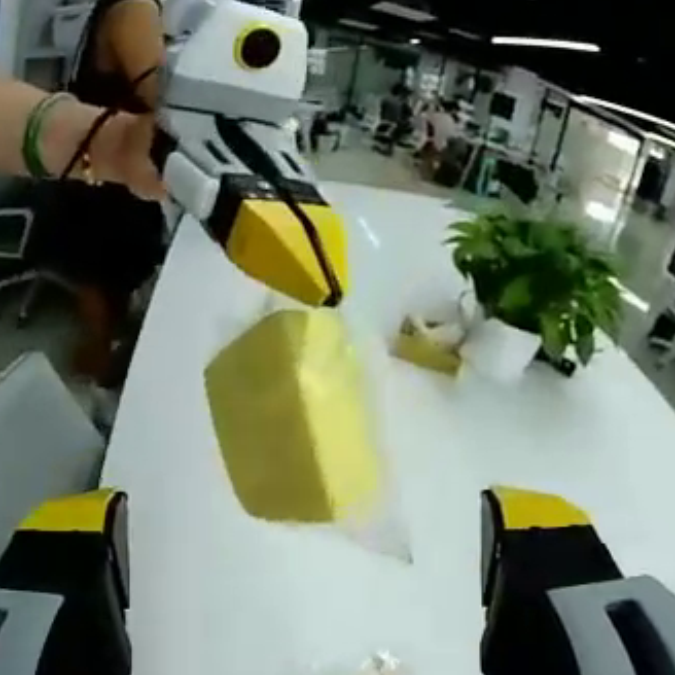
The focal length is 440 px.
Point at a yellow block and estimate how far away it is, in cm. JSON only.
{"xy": [291, 416], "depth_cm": 16.7}
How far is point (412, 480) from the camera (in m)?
0.553
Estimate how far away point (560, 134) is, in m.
5.001
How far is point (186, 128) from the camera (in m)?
0.194
